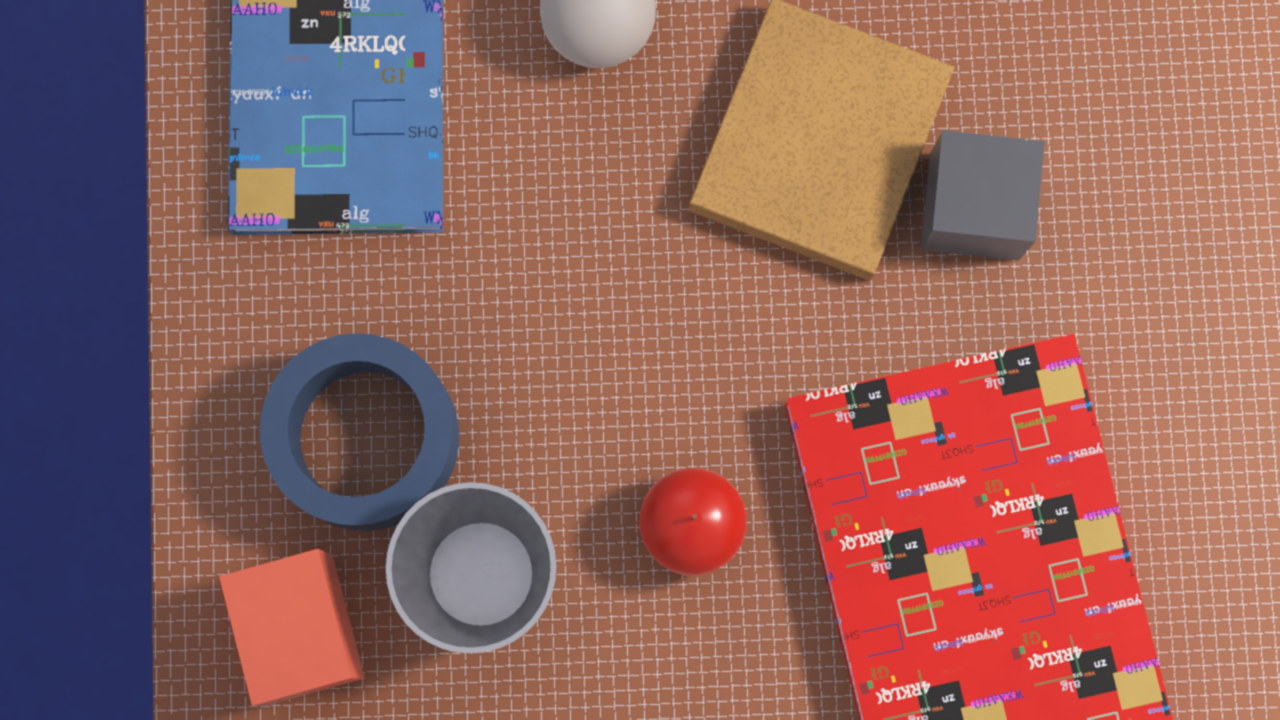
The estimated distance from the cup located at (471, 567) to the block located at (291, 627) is 11 centimeters.
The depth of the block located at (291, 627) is 124 centimeters.
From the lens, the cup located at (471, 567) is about 130 centimeters away.
